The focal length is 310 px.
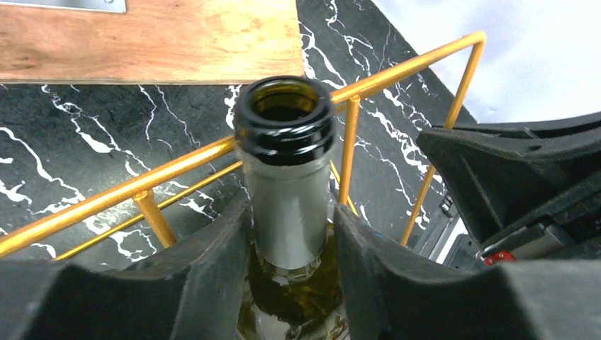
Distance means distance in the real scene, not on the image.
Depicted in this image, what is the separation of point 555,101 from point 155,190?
48.5 cm

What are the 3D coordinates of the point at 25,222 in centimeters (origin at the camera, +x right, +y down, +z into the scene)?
(-21.4, 3.9, 24.1)

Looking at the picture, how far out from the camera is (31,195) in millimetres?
244

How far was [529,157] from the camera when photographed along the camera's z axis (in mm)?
129

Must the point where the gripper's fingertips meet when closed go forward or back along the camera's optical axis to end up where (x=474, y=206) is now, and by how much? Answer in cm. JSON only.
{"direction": "forward", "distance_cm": 3.1}

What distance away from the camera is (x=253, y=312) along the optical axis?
13.5 cm

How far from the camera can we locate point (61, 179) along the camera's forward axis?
252 millimetres

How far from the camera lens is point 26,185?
243mm

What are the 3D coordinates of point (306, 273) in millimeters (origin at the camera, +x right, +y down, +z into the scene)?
(5, 43, 129)

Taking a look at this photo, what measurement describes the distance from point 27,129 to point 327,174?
27.3 centimetres

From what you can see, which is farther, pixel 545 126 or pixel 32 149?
pixel 32 149

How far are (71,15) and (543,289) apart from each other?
13.39 inches

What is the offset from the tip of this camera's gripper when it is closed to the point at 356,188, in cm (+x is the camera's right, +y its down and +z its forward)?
(7.4, 0.0, 21.0)

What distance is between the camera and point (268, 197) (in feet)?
0.33

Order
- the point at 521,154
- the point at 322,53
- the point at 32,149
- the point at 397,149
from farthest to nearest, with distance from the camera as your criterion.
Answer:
the point at 397,149
the point at 322,53
the point at 32,149
the point at 521,154

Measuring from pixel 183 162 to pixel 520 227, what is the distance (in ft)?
0.50

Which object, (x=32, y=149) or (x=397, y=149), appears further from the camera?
(x=397, y=149)

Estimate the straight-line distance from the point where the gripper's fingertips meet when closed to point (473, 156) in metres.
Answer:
0.11

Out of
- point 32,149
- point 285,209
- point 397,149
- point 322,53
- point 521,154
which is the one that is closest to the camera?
point 285,209

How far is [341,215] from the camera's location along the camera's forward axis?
12.3 centimetres

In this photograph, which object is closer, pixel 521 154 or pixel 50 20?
pixel 521 154

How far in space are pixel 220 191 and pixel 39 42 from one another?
190mm

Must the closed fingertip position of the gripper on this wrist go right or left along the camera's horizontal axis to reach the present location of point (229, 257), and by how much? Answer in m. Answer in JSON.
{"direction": "left", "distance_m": 0.020}

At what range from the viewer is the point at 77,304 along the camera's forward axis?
0.04 meters

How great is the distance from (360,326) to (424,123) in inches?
14.50

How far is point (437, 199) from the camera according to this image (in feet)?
1.33

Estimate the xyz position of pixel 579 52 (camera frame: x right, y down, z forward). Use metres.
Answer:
(0.306, -0.129, 0.326)
